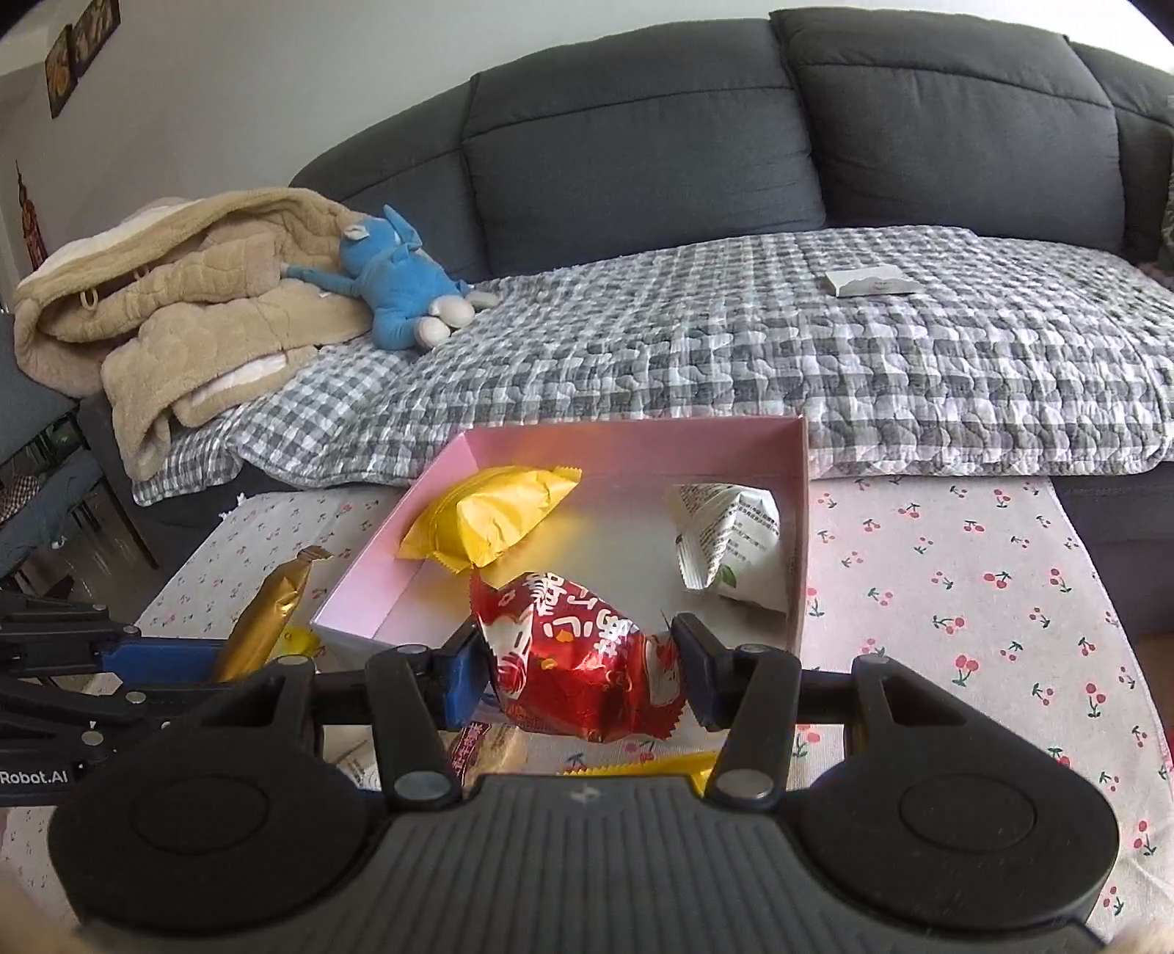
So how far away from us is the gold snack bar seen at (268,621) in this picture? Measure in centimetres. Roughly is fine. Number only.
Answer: 16
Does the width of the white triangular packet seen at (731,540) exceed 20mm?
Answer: Yes
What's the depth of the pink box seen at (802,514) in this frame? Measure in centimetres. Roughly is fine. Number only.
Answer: 25
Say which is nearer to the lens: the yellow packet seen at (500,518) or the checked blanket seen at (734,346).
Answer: yellow packet
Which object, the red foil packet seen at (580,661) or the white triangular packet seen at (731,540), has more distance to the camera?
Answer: white triangular packet
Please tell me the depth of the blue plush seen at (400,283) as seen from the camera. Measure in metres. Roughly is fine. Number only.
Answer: 0.73
